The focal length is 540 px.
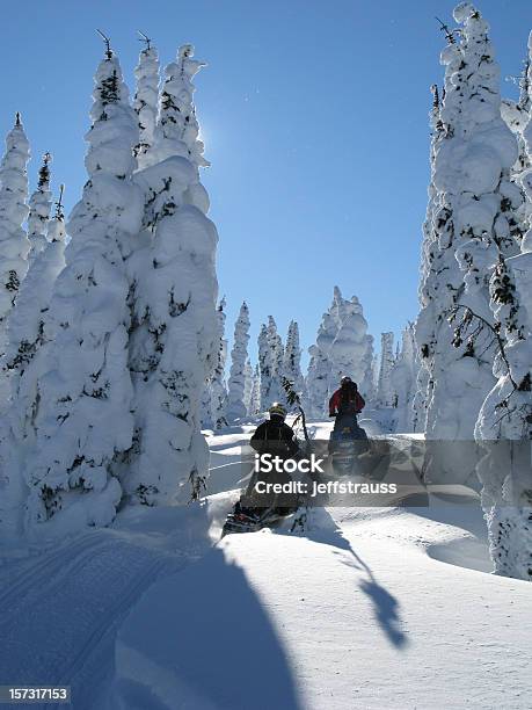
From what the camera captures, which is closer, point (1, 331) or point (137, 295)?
point (137, 295)

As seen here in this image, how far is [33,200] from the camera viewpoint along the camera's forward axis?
28.2m

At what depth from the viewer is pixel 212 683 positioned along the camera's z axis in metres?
3.20

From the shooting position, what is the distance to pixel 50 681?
4.69m

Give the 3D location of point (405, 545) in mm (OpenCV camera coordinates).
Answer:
(2034, 2789, 7938)

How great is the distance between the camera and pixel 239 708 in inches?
114

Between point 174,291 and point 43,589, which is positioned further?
point 174,291

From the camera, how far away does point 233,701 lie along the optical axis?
2971 millimetres

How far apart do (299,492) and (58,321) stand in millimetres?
7592

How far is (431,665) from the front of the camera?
10.4 feet

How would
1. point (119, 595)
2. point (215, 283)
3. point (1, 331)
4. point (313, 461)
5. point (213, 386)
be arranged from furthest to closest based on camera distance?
point (213, 386) → point (1, 331) → point (215, 283) → point (313, 461) → point (119, 595)

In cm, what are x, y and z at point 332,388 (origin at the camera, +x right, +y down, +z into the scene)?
(563, 282, 4628)

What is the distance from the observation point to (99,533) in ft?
31.4

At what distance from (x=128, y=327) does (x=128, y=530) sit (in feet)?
18.0

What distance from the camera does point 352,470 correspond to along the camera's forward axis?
41.5 feet

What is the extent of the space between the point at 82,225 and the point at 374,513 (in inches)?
408

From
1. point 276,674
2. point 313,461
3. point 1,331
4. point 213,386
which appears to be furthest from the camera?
point 213,386

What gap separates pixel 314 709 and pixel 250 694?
0.45m

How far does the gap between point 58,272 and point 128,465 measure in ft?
24.2

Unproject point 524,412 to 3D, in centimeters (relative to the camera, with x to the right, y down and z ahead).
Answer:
(323, 72, 678)

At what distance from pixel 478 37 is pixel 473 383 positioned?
34.4 feet

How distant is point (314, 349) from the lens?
56.9 meters
